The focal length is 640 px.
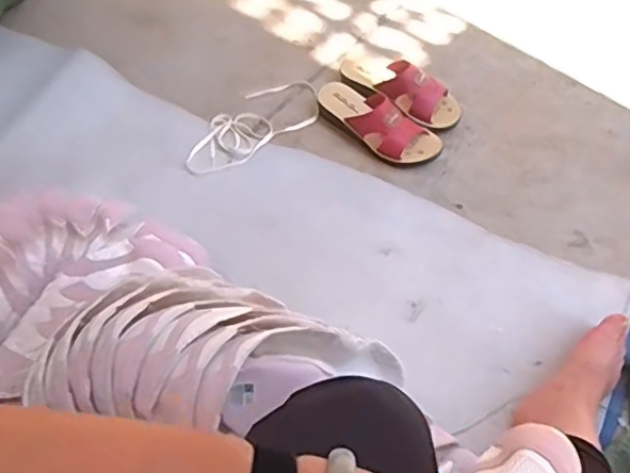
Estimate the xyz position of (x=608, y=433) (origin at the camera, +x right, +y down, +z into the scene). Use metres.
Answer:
(0.370, 0.247, 0.809)

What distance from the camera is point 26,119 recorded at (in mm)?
1033

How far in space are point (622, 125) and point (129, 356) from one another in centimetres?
87.2

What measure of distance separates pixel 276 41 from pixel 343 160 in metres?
0.302

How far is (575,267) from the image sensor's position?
920 mm

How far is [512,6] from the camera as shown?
1.830 meters

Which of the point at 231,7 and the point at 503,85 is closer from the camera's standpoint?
the point at 503,85

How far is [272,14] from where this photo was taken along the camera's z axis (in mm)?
1193

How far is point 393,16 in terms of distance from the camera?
1.196 m

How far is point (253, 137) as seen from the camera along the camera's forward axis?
105.0 centimetres

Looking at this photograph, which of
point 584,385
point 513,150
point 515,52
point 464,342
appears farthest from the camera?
point 515,52

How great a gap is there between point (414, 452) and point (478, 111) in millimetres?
722

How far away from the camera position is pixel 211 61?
1182mm

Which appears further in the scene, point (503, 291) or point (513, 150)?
point (513, 150)

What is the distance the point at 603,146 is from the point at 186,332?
747 mm

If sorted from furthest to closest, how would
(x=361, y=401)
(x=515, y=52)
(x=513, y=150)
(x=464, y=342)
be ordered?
(x=515, y=52) > (x=513, y=150) > (x=464, y=342) > (x=361, y=401)

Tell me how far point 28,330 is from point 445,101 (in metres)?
0.708

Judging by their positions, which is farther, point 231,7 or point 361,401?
point 231,7

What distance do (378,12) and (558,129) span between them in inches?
16.27

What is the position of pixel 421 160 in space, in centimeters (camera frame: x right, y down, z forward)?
(17.0, -12.2, 100.3)

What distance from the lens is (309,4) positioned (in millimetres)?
1218

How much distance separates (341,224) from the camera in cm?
96.9

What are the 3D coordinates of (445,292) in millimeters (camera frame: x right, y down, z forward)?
(186, 79, 910)
